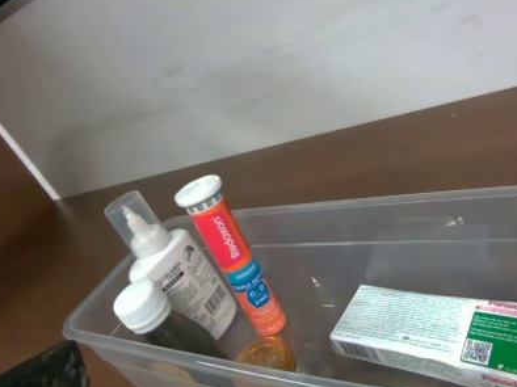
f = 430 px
How much space is there between your fingertips and the container at column 499, row 243? (Unit: mm) Digits only.
199
How far is the white cap at column 141, row 305 from where the fingertips are? (Unit: mm) Digits only.
188
How far across, left or right, is the box at column 453, row 339 from the jaws? (Unit: mm) Digits only. Use signs: + is right.
92
Is the box at column 453, row 339 still farther away than 230 millimeters along the line the tool tip is pointing?
No
How far must the end effector move forward until its tips are level with the white spray bottle? (Unit: mm) Digits only.
214
Which way is the white spray bottle from the gripper, left or right?
left
